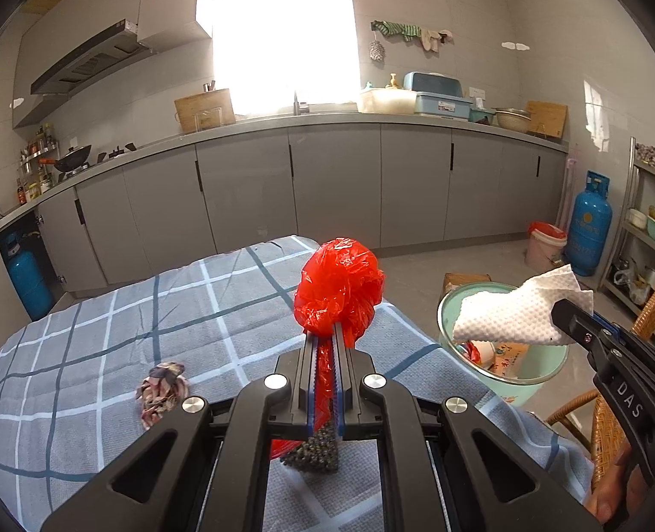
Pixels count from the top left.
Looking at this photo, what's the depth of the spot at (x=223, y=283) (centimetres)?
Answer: 44 cm.
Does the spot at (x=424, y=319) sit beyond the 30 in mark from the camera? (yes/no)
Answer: Yes.
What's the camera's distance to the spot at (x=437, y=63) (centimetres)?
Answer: 138 cm.
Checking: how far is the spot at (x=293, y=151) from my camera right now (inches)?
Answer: 43 in.
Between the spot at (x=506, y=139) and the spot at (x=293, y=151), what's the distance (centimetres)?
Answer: 125 cm.
